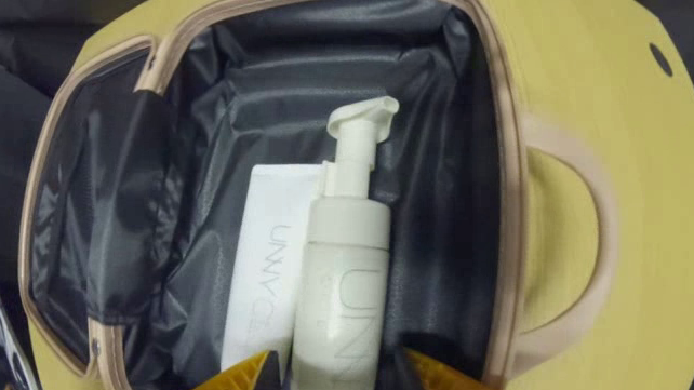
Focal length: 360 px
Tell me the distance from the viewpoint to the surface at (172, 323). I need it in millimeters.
roughly 215 millimeters
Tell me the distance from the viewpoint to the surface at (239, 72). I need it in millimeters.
roughly 247 millimeters
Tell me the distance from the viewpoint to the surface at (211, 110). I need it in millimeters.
roughly 242 millimeters
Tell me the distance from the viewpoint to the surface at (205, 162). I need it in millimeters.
roughly 236 millimeters
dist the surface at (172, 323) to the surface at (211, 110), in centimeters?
roughly 17.8 centimeters
